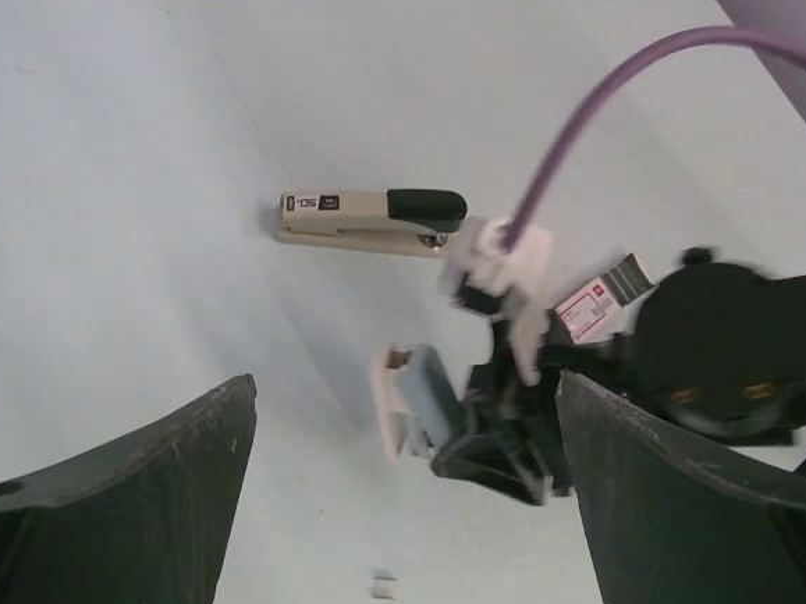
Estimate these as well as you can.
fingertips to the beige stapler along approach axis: 25cm
